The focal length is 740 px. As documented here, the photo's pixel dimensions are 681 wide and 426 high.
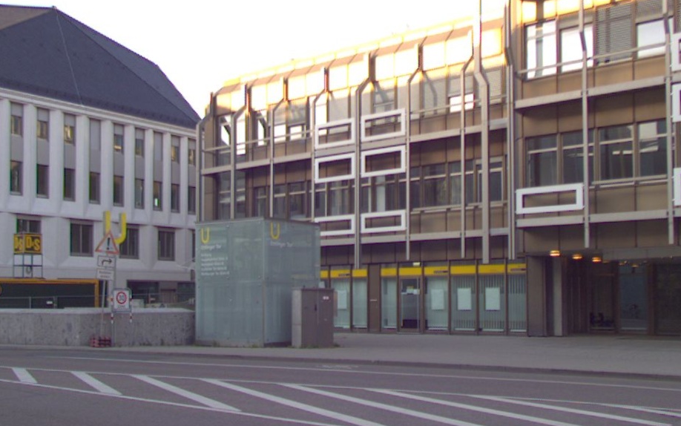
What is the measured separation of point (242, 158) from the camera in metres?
42.0

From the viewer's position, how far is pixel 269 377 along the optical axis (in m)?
14.4

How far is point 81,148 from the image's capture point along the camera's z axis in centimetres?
4462

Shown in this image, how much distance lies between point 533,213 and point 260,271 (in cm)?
937

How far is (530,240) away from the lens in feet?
86.5

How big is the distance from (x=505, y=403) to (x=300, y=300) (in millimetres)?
13495

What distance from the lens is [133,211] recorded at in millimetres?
47381

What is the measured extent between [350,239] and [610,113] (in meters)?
12.9

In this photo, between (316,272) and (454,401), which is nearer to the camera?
(454,401)

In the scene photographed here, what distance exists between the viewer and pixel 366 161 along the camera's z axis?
33.6 m

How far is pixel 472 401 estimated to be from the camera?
33.7 feet

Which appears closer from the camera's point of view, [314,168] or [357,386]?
[357,386]

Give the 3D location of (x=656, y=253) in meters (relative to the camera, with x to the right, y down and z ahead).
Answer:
(10.52, 1.33, 25.19)

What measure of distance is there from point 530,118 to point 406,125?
19.9 feet

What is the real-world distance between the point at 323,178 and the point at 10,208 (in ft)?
61.3

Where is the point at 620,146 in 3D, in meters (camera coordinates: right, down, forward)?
(10.30, -2.34, 28.05)

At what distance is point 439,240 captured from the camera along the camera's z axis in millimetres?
30104

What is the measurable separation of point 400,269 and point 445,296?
2505 mm

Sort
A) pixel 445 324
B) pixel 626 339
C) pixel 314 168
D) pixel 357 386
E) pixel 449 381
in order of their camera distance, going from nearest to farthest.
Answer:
pixel 357 386 → pixel 449 381 → pixel 626 339 → pixel 445 324 → pixel 314 168

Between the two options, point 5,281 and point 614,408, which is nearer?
point 614,408

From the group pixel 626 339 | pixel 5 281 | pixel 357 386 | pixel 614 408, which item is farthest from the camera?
pixel 5 281

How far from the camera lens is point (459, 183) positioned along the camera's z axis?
3218 centimetres

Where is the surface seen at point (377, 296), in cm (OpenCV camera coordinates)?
(164, 364, 3292)
